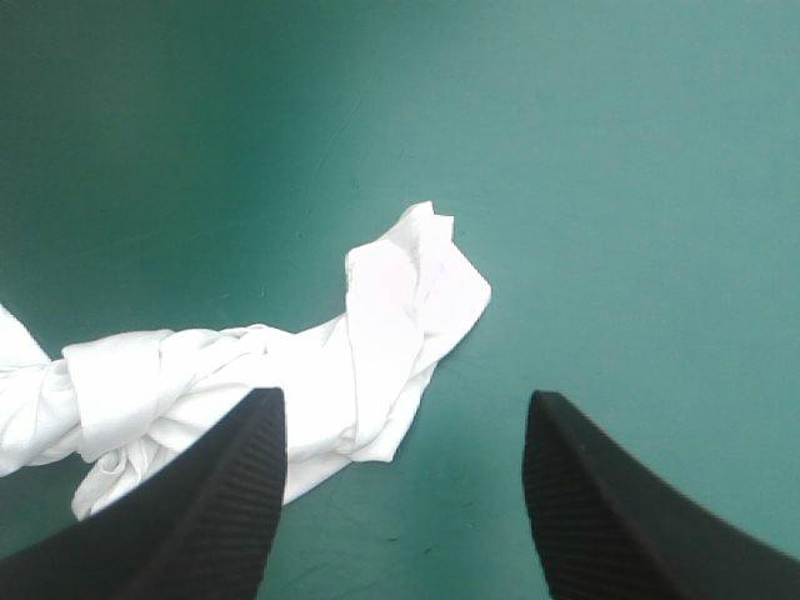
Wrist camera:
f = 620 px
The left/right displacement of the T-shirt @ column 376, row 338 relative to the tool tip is 1.4 cm to the left.
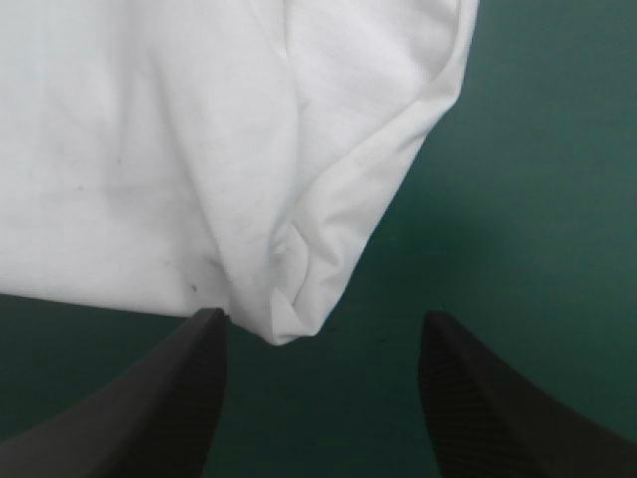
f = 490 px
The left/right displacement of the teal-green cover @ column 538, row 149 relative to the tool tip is 7.4 cm to the right.
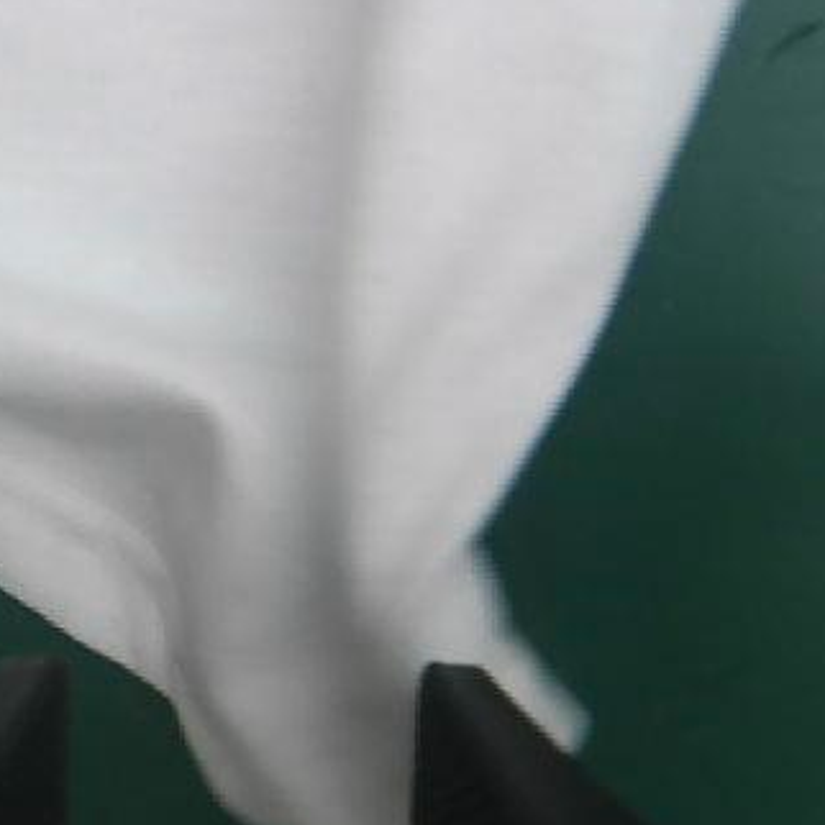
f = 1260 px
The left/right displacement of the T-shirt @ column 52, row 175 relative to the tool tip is 2.3 cm to the left.
